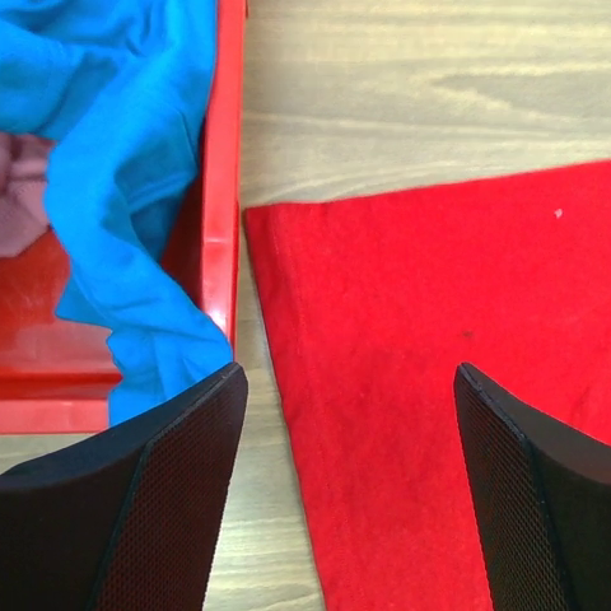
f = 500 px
Query: Identify whether the red cloth at pixel (603,287) is left or right of the gripper in the image.
Result: Right
Query: How far back from the lens is the red cloth at pixel (603,287)?
Result: 305 mm
